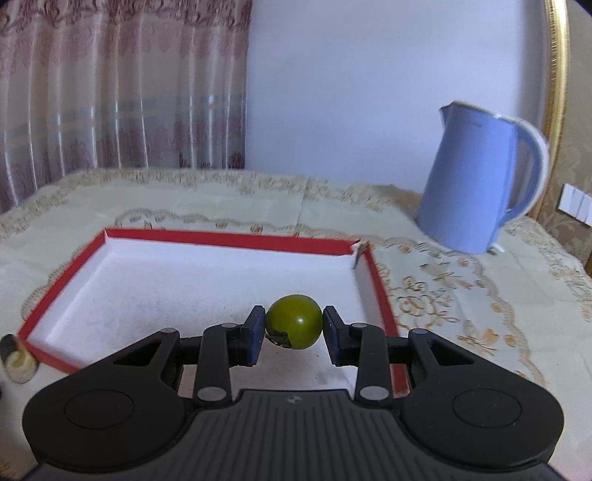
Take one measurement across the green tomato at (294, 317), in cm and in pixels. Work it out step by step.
Physical size ≈ 2.7 cm
Endpoints: (290, 348), (298, 294)
Apparent size = √((298 − 290)² + (348 − 294)²) = 55 px
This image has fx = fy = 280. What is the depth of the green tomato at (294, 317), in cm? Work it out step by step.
Distance = focal length × physical size / apparent size = 280 × 2.7 / 55 = 13.7 cm
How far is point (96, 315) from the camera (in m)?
0.211
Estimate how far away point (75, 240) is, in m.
0.318
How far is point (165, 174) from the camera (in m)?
0.566
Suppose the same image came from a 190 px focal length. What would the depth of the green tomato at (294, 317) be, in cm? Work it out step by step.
Distance = focal length × physical size / apparent size = 190 × 2.7 / 55 = 9.3 cm
